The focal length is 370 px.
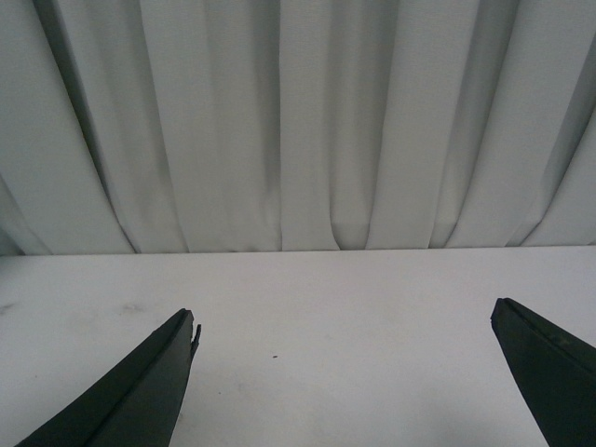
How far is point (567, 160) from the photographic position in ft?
1.57

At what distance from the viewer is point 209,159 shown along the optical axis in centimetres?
46.1

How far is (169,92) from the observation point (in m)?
0.41

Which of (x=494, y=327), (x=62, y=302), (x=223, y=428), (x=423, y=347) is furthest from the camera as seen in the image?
(x=62, y=302)

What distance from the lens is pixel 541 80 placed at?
400mm

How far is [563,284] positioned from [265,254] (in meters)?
0.42

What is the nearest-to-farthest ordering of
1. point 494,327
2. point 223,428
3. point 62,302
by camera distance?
1. point 494,327
2. point 223,428
3. point 62,302

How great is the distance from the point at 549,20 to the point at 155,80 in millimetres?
413

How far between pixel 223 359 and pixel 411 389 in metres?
0.20

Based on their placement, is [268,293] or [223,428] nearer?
[223,428]

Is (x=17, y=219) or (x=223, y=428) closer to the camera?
(x=223, y=428)

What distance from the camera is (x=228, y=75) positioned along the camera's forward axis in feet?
1.34

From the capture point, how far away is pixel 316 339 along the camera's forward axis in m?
0.42

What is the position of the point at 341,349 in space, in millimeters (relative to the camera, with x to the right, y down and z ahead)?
(48, 135, 411)

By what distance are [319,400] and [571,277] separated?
0.40m

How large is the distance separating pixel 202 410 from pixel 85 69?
0.38m

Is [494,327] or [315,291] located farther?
[315,291]

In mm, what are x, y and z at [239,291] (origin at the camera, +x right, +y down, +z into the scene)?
(-79, 86, 498)

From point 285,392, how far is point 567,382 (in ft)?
1.07

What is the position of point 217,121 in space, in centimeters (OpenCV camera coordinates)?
(-9.5, -12.5, 43.3)

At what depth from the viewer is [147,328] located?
44.7 cm

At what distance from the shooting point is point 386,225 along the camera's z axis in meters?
0.53

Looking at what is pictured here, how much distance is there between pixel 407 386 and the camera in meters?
0.37
